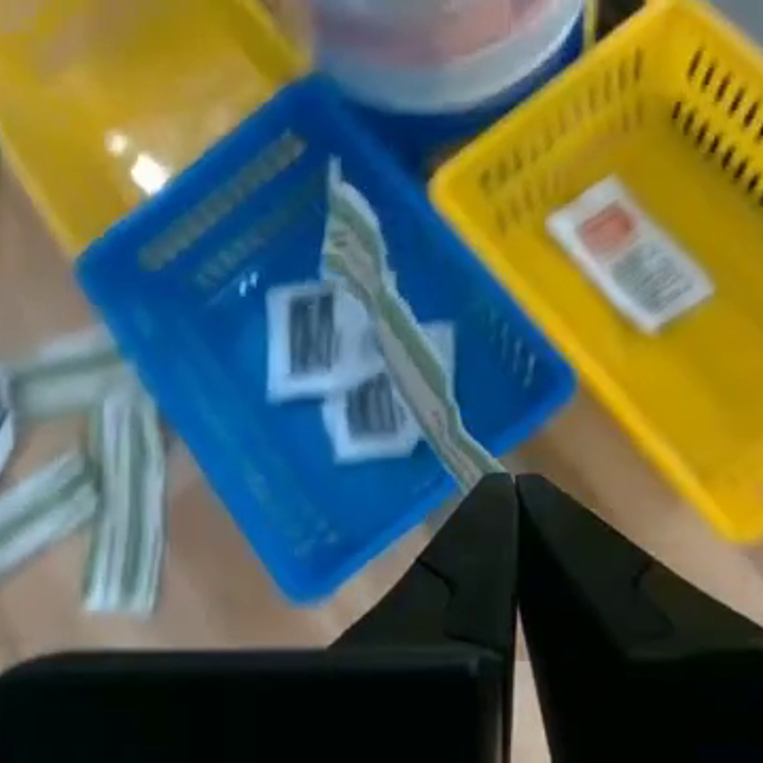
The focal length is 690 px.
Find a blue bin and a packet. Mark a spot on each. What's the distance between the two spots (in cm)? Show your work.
Blue bin: at (219, 242), depth ≈ 27.8 cm
Packet: at (647, 276), depth ≈ 26.7 cm
Offset in the image plane ≈ 17.1 cm
Depth offset = 27.8 - 26.7 = 1.1 cm
Straight-line distance = sqrt(offset in the image plane^2 + depth offset^2) = sqrt(17.1^2 + 1.1^2) = 17.1 cm
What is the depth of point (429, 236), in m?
0.236
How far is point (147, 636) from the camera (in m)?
0.275
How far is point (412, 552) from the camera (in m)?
0.266
